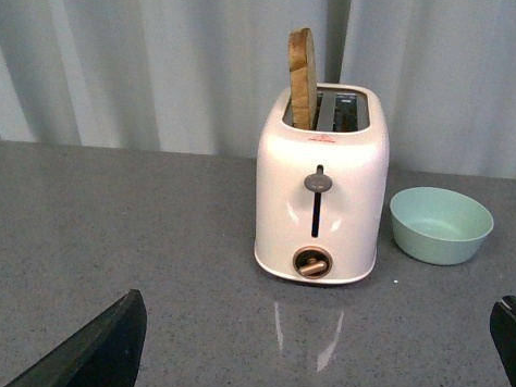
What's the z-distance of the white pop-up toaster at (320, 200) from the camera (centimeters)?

Around 38.8 centimeters

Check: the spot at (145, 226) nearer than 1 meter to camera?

Yes

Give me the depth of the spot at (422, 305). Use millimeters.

Around 433 millimeters

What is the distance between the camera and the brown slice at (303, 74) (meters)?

Around 0.423 meters

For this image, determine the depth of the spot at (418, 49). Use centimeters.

Around 63.1 centimeters

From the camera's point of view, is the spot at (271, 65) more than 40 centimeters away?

Yes

